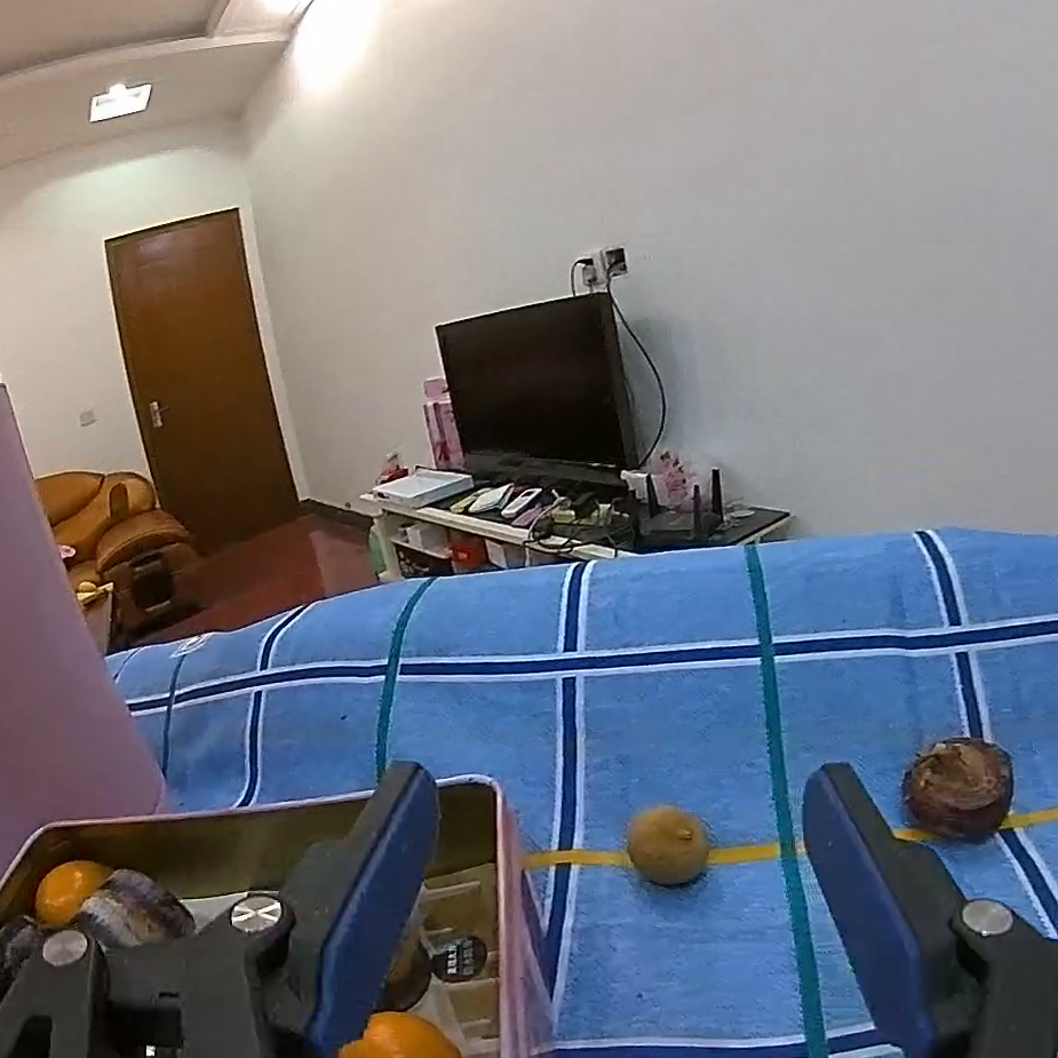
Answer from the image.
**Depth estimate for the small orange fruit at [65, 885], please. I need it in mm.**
I'd estimate 185 mm.

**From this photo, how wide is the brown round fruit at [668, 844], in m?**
About 0.027 m, judging by the image.

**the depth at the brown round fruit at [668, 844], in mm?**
That's 216 mm.

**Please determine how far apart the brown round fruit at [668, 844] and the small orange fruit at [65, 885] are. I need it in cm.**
Roughly 22.7 cm in a straight line.

